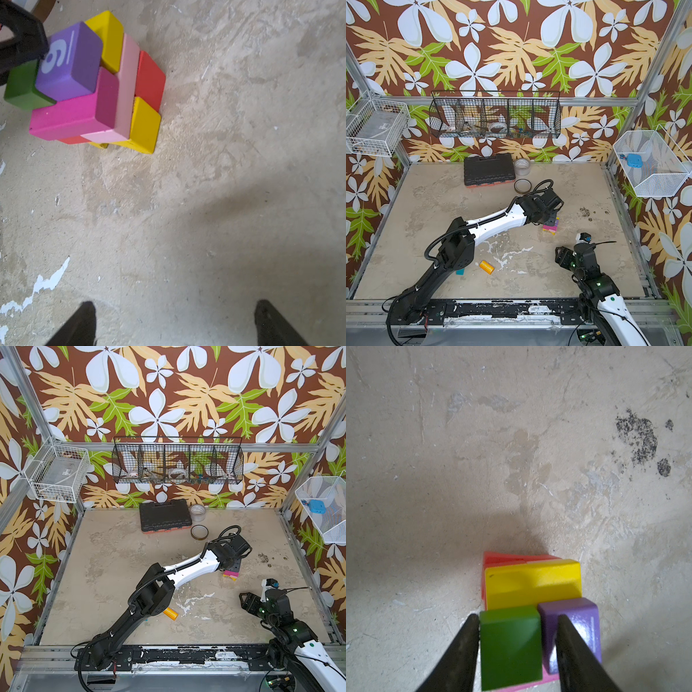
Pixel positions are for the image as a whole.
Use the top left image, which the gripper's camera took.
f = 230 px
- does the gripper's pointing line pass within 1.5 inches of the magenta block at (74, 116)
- no
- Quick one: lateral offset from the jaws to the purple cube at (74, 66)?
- left by 4.6 centimeters
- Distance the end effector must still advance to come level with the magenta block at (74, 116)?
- 6.6 centimeters
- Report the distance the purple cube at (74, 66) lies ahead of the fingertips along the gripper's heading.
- 6.1 centimeters
